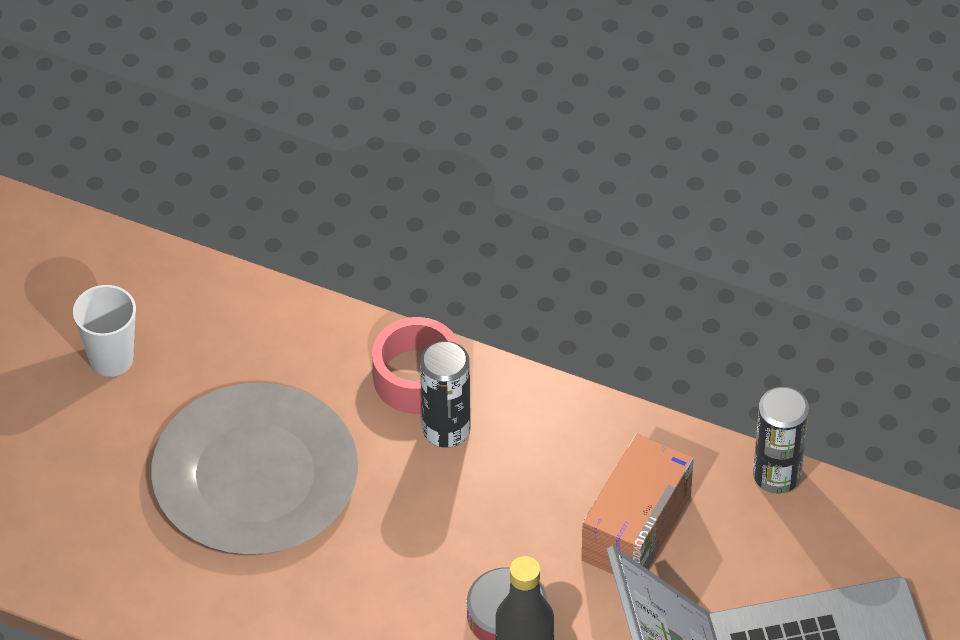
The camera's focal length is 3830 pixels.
[INFO] the can at (x=445, y=394) distance from viewpoint: 4.11 m
[INFO] the plate at (x=254, y=468)-pixel (x=825, y=0) closer to camera: the plate at (x=254, y=468)
[INFO] the cup at (x=107, y=328) camera depth: 4.26 m
